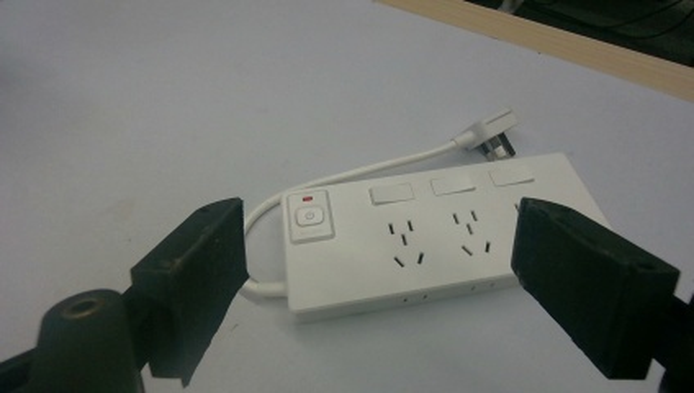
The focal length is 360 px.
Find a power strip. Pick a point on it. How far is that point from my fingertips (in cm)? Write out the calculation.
Where the fingertips would meet: pixel (374, 223), depth ~ 11.2 cm
Power strip: pixel (398, 241), depth ~ 22.8 cm
Forward = object depth - fingertip depth = 22.8 - 11.2 = 11.6 cm
Right of the fingertips ~ 2.5 cm
Down from the fingertips ~ 2.0 cm
Total distance = sqrt(forward**2 + right**2 + down**2) = sqrt(11.6**2 + 2.5**2 + 2.0**2) = 12.0 cm
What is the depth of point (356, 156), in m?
0.300
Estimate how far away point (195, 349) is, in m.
0.072
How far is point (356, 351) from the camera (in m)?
0.216
